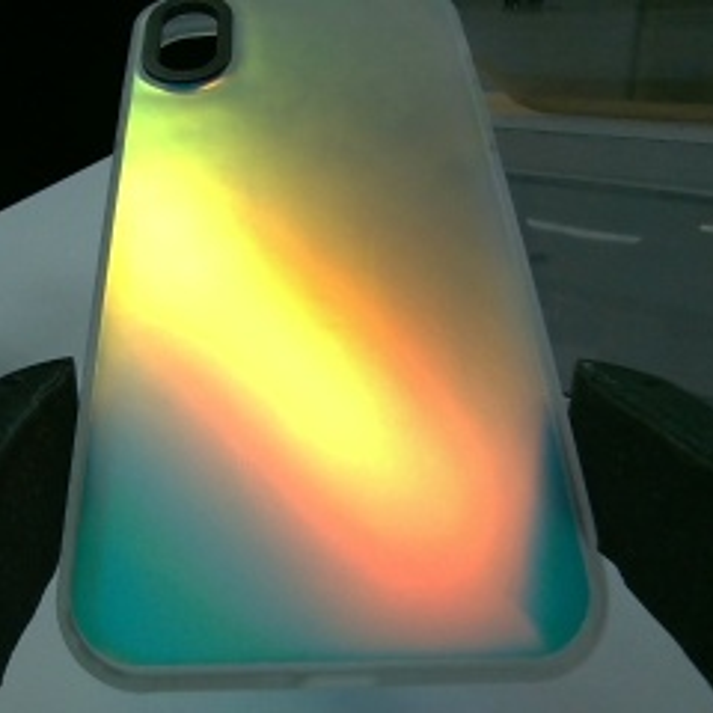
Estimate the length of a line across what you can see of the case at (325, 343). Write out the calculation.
True span: about 6.4 cm
Endpoints: (93, 343), (548, 343)
Span in pixels = 548 - 93 = 455 px
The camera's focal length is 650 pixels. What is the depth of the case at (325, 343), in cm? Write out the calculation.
Distance from the camera = focal length * true span / span in pixels = 650 * 6.4 / 455 = 9.1 cm
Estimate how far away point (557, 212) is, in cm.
19.4
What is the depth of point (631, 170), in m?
0.172
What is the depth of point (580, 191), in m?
0.185
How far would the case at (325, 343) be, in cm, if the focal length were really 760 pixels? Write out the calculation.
Distance from the camera = focal length * true span / span in pixels = 760 * 6.4 / 455 = 10.7 cm
